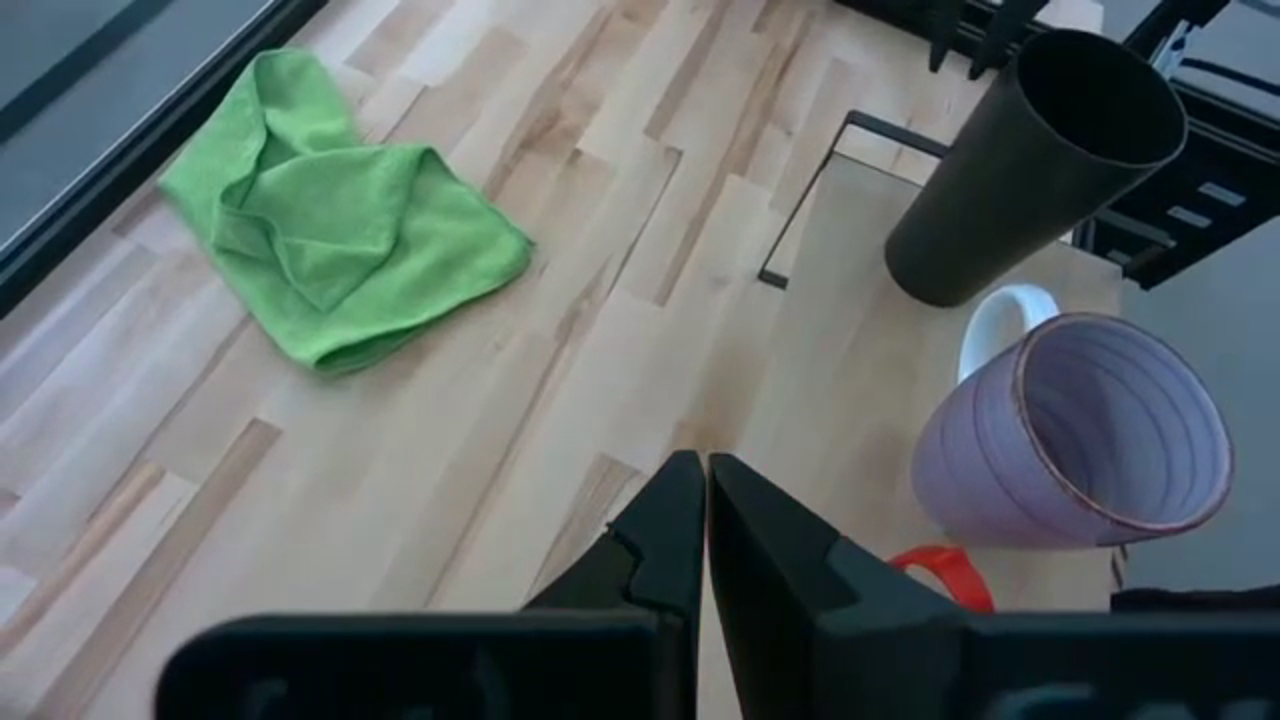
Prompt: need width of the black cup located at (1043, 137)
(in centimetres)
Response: 6.7 centimetres.

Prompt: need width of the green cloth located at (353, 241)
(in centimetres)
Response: 16.3 centimetres.

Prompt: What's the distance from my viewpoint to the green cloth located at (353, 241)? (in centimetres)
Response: 47.9 centimetres.

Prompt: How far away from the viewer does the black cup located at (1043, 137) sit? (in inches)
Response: 9.9 inches.

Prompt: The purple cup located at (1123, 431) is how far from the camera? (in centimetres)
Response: 27.8 centimetres.

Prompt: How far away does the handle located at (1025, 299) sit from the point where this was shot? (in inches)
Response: 11.0 inches.

